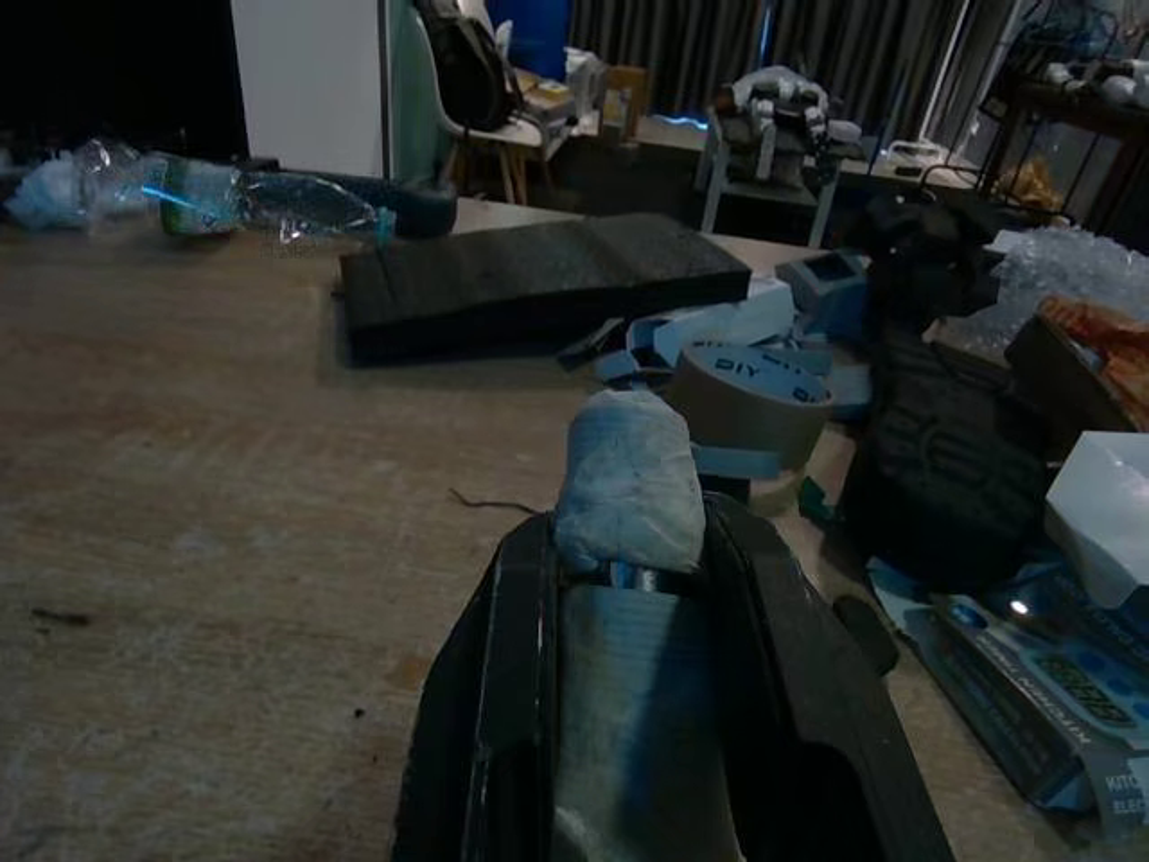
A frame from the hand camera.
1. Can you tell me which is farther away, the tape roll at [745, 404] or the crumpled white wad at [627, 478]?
The tape roll
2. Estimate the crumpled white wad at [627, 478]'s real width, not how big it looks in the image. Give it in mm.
19 mm
